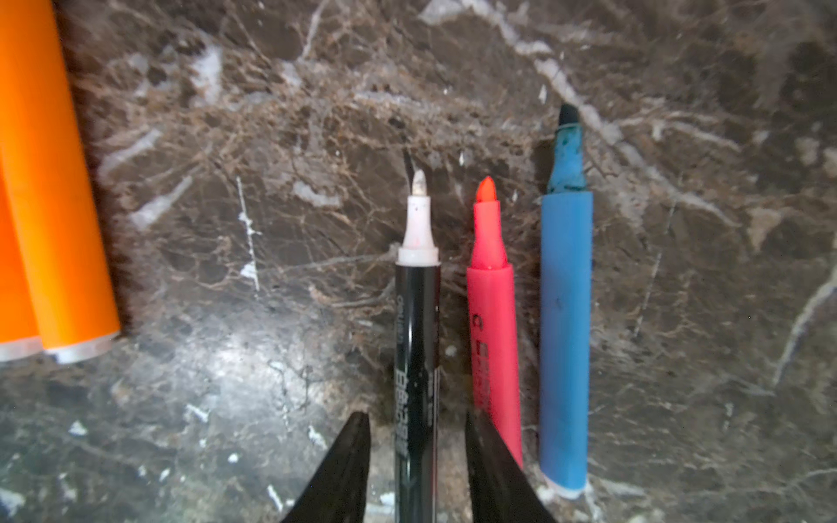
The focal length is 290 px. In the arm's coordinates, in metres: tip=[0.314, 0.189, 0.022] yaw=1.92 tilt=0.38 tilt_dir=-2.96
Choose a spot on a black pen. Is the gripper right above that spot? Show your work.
Black pen: at (417, 362)
Going straight down, the gripper lands at: (418, 427)
Gap right in the picture ≈ -0.001 m
Gap up in the picture ≈ 0.024 m
Picture right, in the arm's axes = (cos(yaw), sin(yaw)) = (cos(1.92), sin(1.92)) = (-0.342, 0.940)
Picture up, in the arm's axes = (-sin(yaw), cos(yaw)) = (-0.940, -0.342)
Move = gap right × picture right + gap up × picture up = -0.001 × (-0.342, 0.940) + 0.024 × (-0.940, -0.342) = (-0.022, -0.009) m
Target = tip + move = (0.314, 0.189) + (-0.022, -0.009) = (0.292, 0.180) m
Length of the move = √((-0.022)² + (-0.009)²) = 0.024 m
Lined up (within 0.02 m)? 0.024 ≥ 0.02, so no
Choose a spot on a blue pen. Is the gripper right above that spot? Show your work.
Blue pen: at (565, 338)
Going straight down, the gripper lands at: (418, 427)
Gap right in the picture ≈ 0.047 m
Gap up in the picture ≈ 0.027 m
Picture right, in the arm's axes = (cos(yaw), sin(yaw)) = (cos(1.92), sin(1.92)) = (-0.342, 0.940)
Picture up, in the arm's axes = (-sin(yaw), cos(yaw)) = (-0.940, -0.342)
Move = gap right × picture right + gap up × picture up = 0.047 × (-0.342, 0.940) + 0.027 × (-0.940, -0.342) = (-0.041, 0.035) m
Target = tip + move = (0.314, 0.189) + (-0.041, 0.035) = (0.273, 0.224) m
Length of the move = √((-0.041)² + 0.035²) = 0.054 m
Lined up (within 0.02 m)? 0.054 ≥ 0.02, so no
